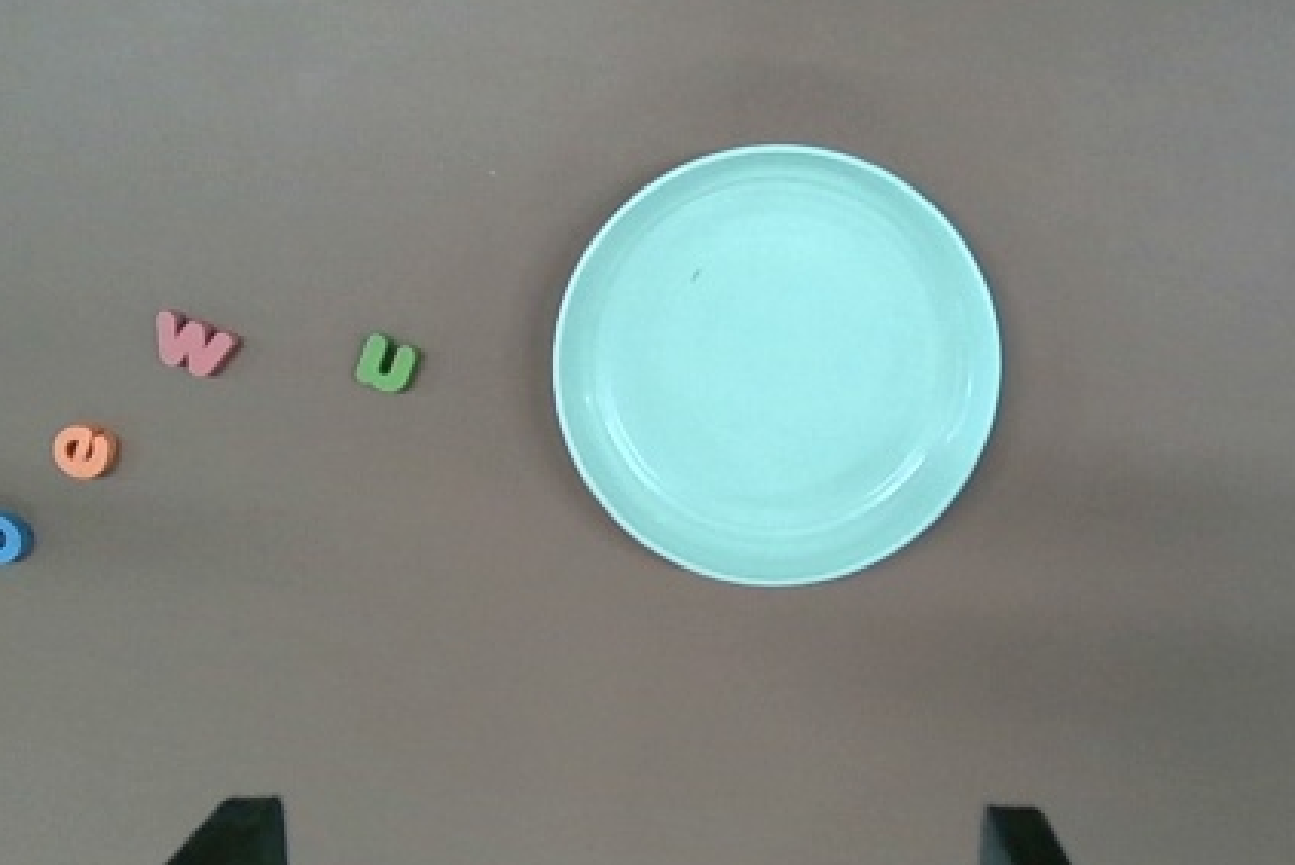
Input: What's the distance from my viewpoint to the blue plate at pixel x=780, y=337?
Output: 54.4 centimeters
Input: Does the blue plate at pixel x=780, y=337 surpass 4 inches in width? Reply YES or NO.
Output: YES
